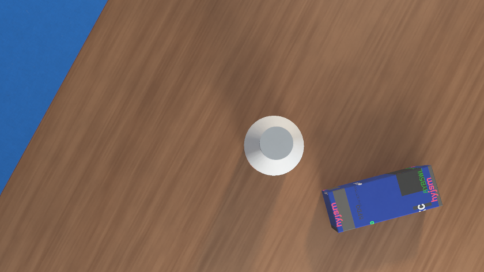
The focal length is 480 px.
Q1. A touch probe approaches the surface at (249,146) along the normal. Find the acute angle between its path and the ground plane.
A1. 28 deg

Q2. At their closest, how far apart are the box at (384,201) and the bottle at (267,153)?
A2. 50 mm

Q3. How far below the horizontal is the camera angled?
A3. 86 deg

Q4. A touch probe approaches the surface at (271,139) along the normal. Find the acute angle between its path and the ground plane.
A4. 90 deg

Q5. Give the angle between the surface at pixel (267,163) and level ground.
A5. 62 deg

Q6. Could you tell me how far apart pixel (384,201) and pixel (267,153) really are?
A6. 180 mm

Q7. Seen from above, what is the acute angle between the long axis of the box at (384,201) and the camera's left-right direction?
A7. 15 deg

